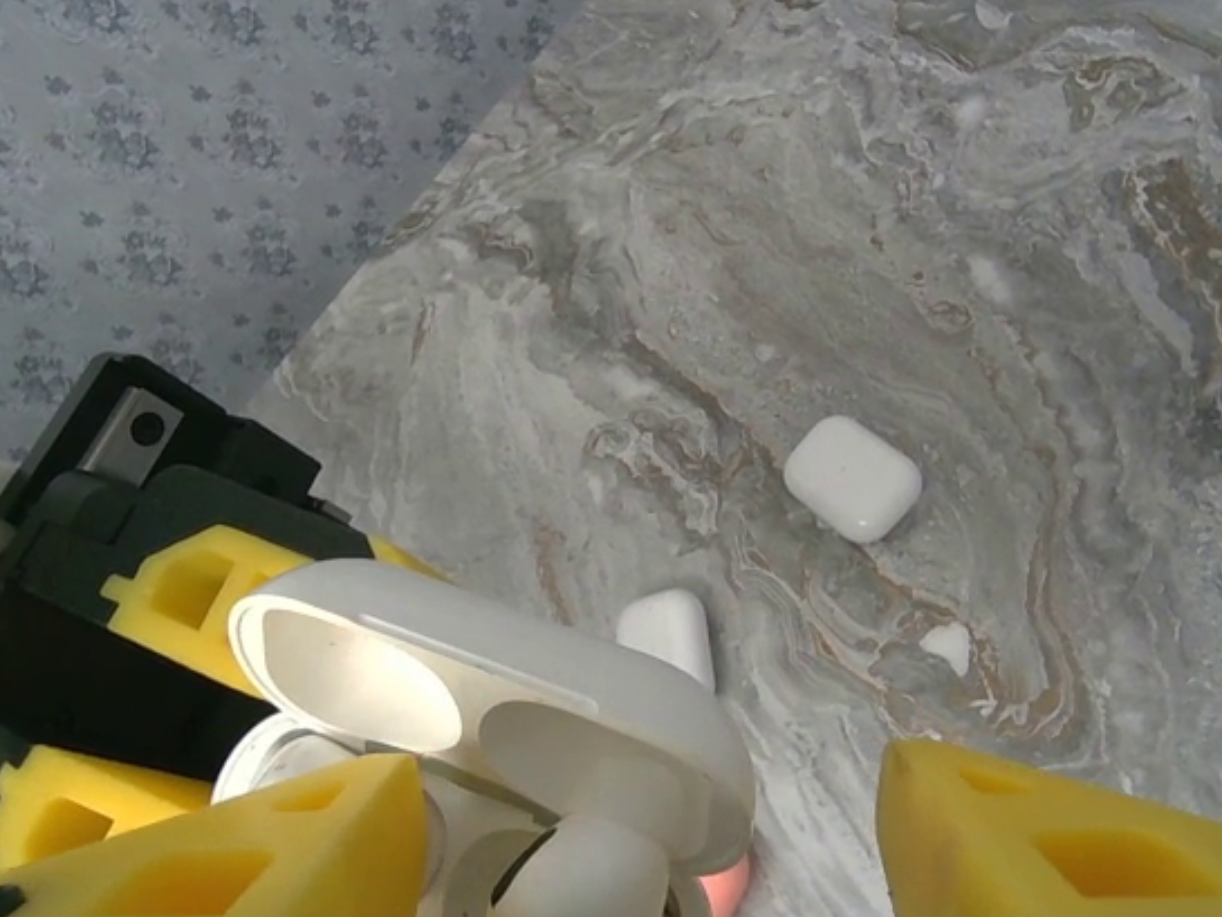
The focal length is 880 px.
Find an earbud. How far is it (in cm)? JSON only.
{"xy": [579, 913], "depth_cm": 9.6}
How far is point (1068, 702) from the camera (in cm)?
32.6
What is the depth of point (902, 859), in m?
0.087
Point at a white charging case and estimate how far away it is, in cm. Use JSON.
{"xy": [539, 723], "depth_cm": 9.8}
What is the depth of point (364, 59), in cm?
67.9
